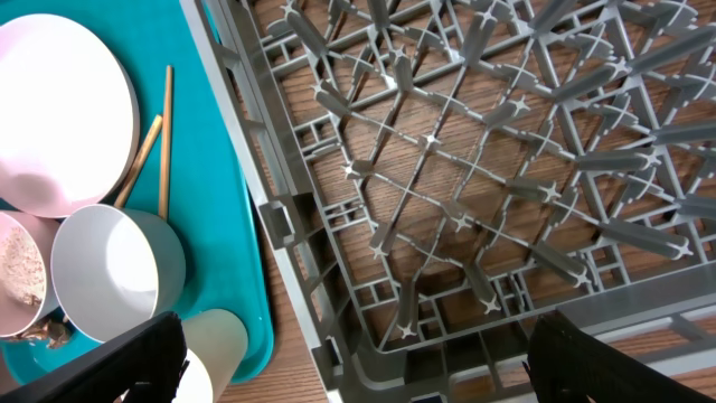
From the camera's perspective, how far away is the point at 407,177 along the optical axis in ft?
1.005

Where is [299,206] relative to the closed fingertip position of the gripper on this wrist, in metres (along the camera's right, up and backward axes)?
(-0.042, 0.030, -0.180)

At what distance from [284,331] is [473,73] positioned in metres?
0.281

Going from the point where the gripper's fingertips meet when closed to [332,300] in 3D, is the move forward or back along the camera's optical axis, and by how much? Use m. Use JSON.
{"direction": "forward", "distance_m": 0.182}

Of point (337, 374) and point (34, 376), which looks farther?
point (34, 376)

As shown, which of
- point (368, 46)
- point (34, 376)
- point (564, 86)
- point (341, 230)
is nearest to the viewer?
point (564, 86)

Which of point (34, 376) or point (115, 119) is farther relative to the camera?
point (34, 376)

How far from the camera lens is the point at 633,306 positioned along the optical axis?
248 millimetres

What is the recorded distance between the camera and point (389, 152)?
0.307 meters

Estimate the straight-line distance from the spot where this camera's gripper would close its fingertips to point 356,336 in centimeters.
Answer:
21.7

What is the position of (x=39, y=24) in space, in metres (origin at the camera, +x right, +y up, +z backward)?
(-0.297, 0.165, -0.339)

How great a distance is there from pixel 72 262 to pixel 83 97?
6.20 inches

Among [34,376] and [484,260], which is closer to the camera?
[484,260]

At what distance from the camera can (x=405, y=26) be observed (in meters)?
0.292

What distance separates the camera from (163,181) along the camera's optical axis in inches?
13.42

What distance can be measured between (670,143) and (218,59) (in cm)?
30.9

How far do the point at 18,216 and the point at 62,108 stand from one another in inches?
4.34

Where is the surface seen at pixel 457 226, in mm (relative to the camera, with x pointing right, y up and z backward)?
(85, -22, -301)

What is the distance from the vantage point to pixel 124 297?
350 mm

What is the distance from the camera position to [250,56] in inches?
10.68

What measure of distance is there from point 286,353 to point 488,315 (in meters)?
0.186

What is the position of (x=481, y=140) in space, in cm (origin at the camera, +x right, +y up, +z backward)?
(9.9, 4.6, -28.2)

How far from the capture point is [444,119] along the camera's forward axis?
0.295 metres

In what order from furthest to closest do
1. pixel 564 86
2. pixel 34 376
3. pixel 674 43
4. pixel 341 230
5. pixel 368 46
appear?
pixel 34 376 → pixel 341 230 → pixel 368 46 → pixel 564 86 → pixel 674 43

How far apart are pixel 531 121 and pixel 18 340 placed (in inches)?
21.31

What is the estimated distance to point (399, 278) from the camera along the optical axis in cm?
31.3

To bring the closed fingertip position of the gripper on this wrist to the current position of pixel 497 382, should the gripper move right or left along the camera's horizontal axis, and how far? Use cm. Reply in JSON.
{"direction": "right", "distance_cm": 9.4}
